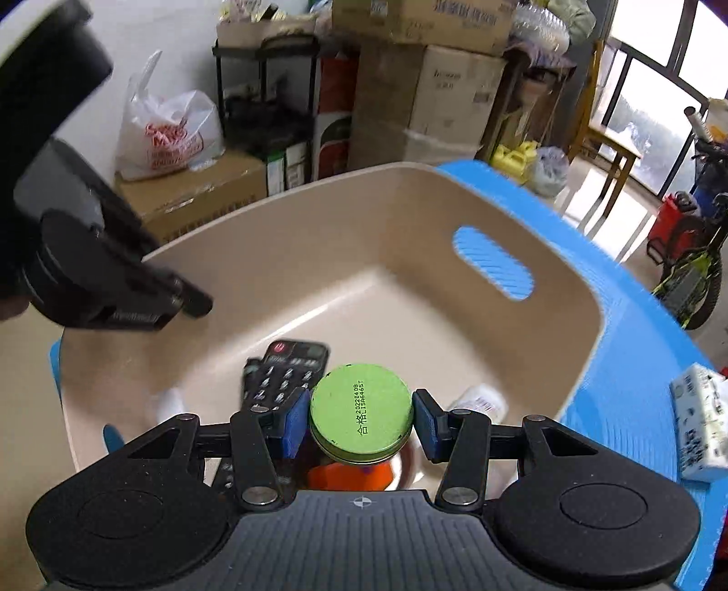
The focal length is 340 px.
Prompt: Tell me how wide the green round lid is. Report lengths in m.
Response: 0.038

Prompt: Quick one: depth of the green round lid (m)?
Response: 0.125

